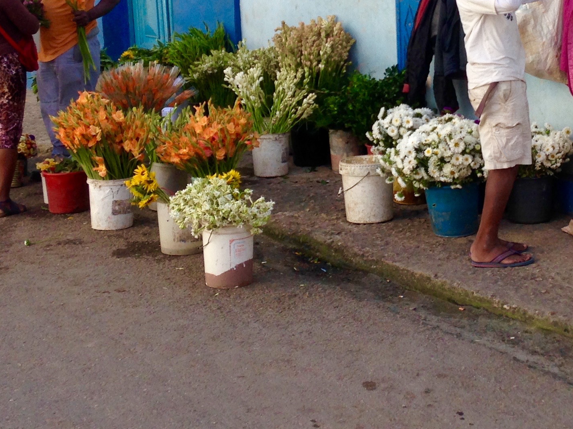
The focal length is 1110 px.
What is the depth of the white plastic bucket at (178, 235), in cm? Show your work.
Endpoints: (166, 203), (166, 254)
Physical span ≈ 26.4 cm
Span in the image = 254 − 203 = 51 px
Depth = focal length × physical span ÷ span in the image = 1110 × 26.4 ÷ 51 = 574.6 cm
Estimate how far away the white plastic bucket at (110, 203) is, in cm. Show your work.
Endpoints: (110, 179), (110, 230)
Physical span ≈ 28.1 cm
Span in the image = 230 − 179 = 51 px
Depth = focal length × physical span ÷ span in the image = 1110 × 28.1 ÷ 51 = 611.6 cm
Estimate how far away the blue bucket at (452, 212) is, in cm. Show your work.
Endpoints: (448, 185), (448, 237)
Physical span ≈ 26.2 cm
Span in the image = 237 − 185 = 52 px
Depth = focal length × physical span ÷ span in the image = 1110 × 26.2 ÷ 52 = 559.3 cm
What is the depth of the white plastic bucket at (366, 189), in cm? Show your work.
Endpoints: (366, 155), (366, 223)
Physical span ≈ 36.6 cm
Span in the image = 223 − 155 = 68 px
Depth = focal length × physical span ÷ span in the image = 1110 × 36.6 ÷ 68 = 597.4 cm
